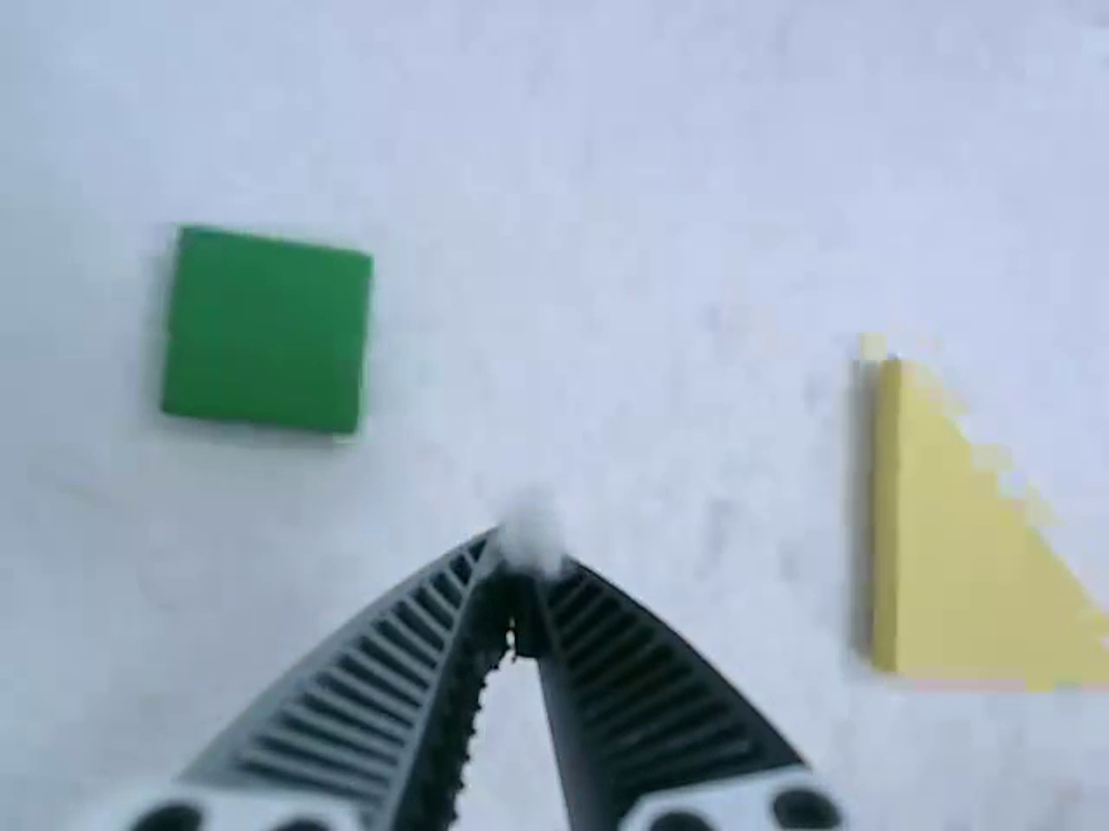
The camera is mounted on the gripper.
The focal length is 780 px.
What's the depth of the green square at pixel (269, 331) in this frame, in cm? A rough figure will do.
15 cm

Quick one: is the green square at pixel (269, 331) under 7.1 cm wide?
yep

